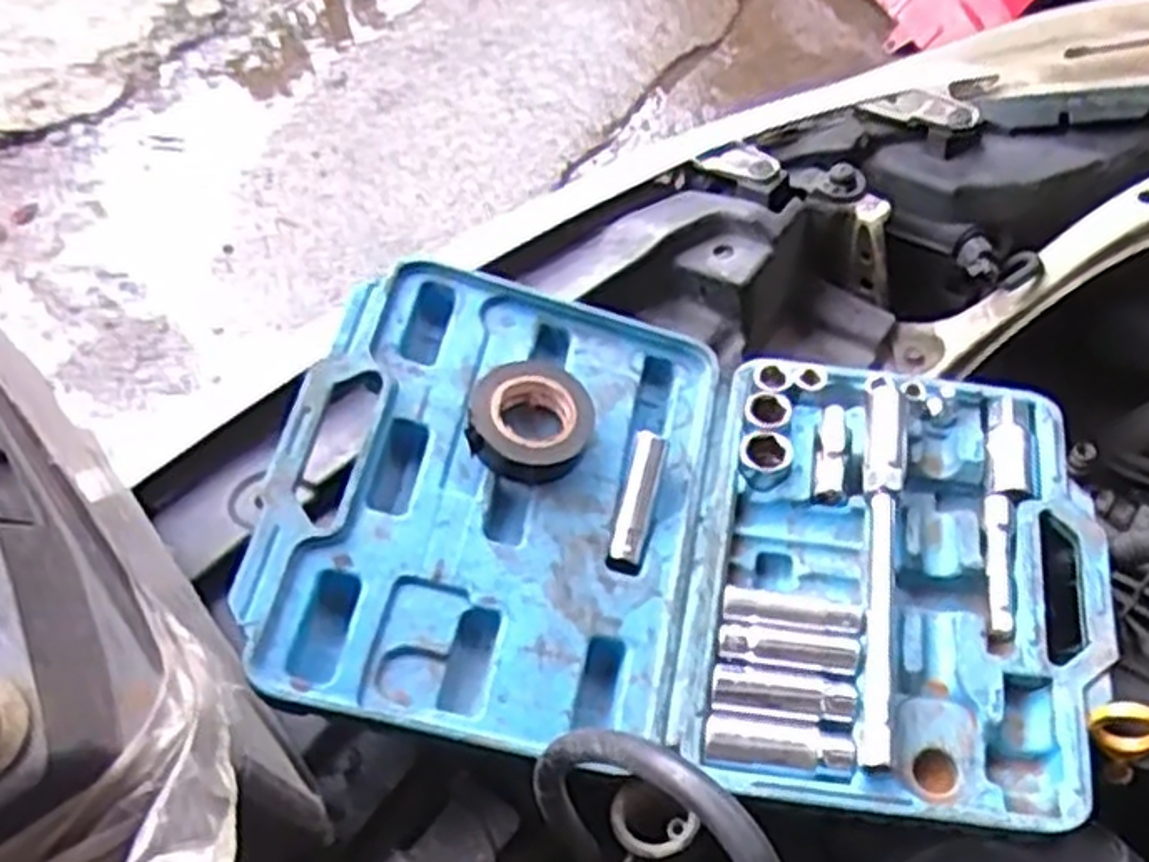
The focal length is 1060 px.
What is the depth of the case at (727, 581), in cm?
50.4
